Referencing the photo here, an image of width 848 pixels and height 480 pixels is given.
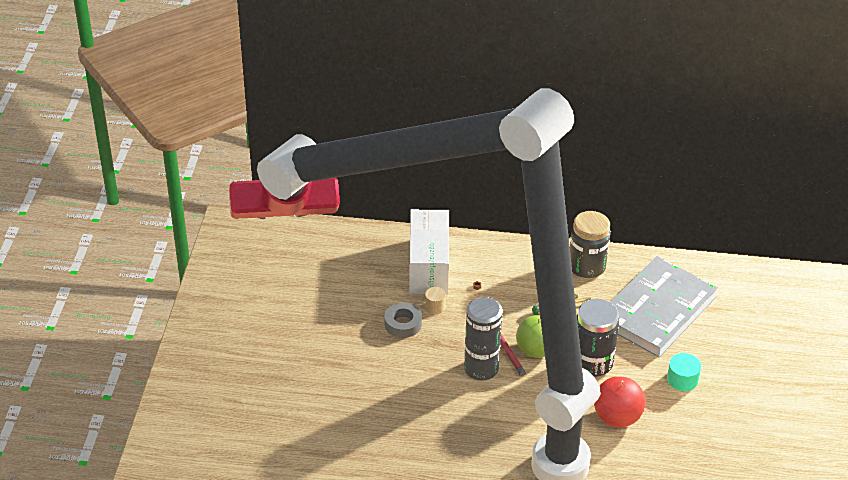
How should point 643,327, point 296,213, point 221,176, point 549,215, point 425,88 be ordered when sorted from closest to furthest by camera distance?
point 549,215
point 296,213
point 643,327
point 425,88
point 221,176

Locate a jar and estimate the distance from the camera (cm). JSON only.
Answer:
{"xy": [589, 244], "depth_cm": 251.5}

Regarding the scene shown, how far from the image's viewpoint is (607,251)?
2549 mm

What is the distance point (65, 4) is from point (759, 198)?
2208 mm

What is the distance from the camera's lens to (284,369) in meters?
2.421

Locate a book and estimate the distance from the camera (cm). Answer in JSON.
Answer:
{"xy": [661, 305], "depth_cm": 249.9}

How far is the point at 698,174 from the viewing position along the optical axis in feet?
9.676

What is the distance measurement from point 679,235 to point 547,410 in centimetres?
97.4

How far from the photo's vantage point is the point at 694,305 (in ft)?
8.203

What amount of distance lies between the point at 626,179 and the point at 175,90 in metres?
0.995

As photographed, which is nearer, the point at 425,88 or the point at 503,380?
the point at 503,380

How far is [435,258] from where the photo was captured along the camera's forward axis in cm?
250.3

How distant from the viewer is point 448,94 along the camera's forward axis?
9.507ft

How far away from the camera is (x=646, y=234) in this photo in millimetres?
3067

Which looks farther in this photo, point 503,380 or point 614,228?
point 614,228

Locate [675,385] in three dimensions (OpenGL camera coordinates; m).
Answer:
(0.380, -0.220, -2.396)

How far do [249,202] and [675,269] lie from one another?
2.372ft

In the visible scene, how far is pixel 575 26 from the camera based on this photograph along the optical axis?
9.055 ft

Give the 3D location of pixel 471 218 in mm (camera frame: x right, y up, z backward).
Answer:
(93, 42, -3098)
